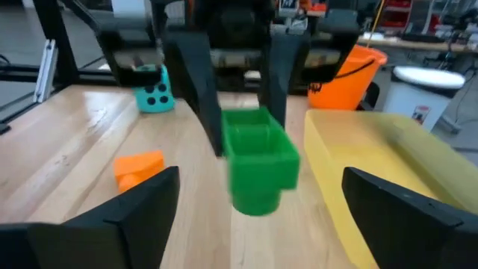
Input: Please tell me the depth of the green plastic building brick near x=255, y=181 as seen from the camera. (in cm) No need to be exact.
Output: 11 centimeters.
